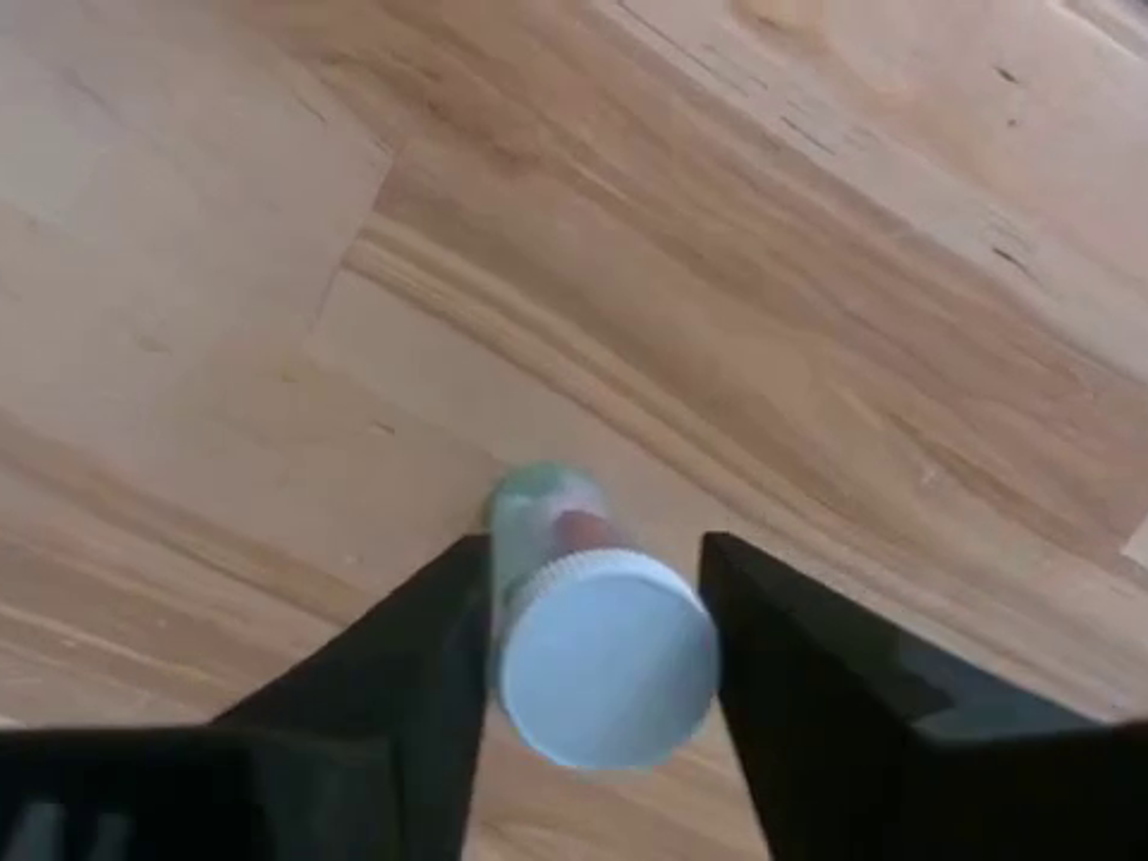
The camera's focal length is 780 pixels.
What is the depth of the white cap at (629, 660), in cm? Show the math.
True size ~ 2.6 cm
Edges: (498, 660), (718, 660)
Apparent size = 718 - 498 = 220 px
Distance = focal length * true size / apparent size = 780 * 2.6 / 220 = 9.2 cm
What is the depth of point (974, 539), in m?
0.157
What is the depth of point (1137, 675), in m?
0.166
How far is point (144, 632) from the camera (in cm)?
14.7
